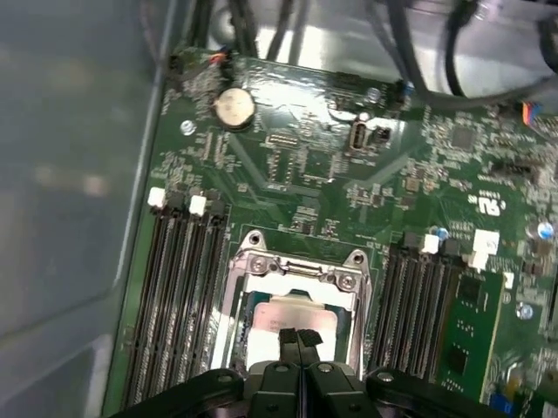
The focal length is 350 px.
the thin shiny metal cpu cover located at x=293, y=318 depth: 17 centimeters.
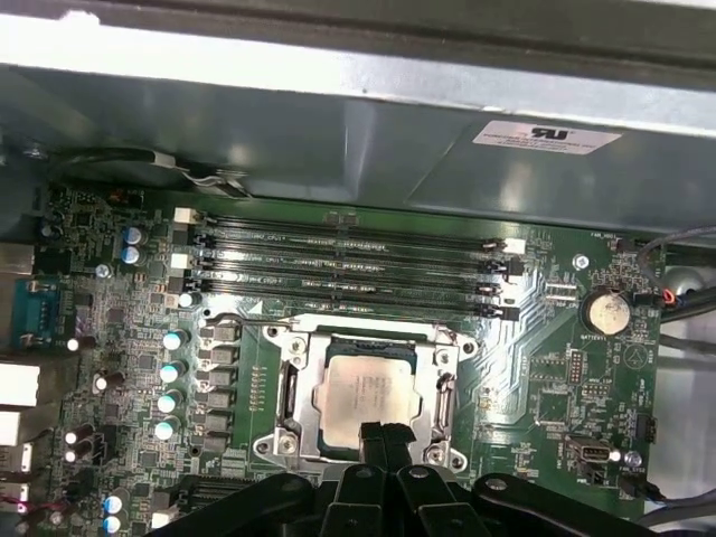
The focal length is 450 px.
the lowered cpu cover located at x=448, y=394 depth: 21 centimeters.
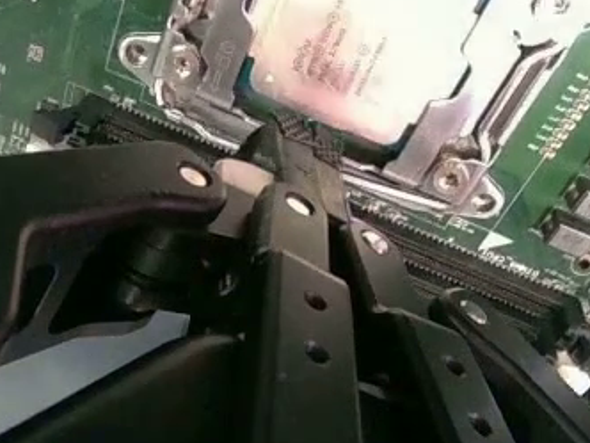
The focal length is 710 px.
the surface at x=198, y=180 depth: 11 centimeters.
